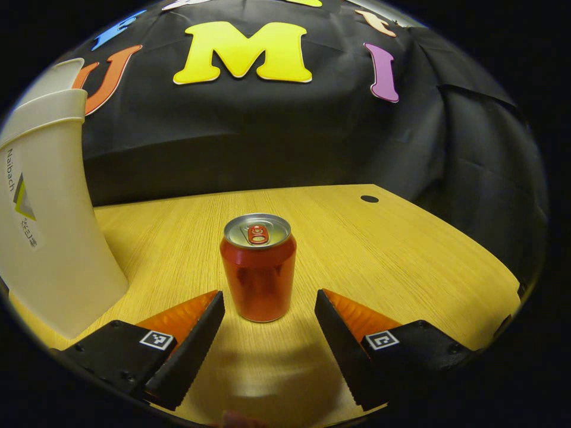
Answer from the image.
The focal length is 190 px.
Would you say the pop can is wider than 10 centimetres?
No.
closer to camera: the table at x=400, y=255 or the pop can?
The pop can.
